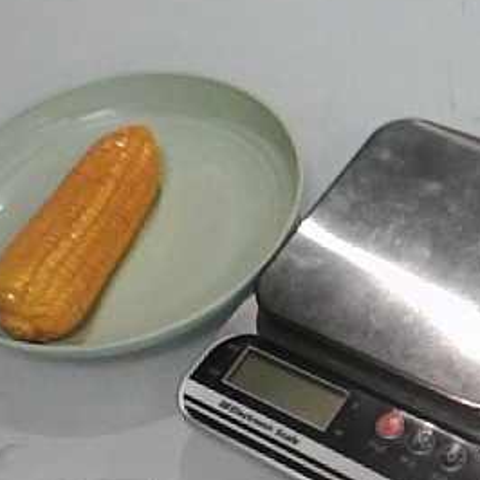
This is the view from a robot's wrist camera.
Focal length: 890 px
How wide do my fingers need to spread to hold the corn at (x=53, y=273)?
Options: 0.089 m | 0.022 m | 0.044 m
0.044 m
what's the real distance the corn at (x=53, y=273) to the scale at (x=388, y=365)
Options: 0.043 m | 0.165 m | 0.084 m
0.165 m
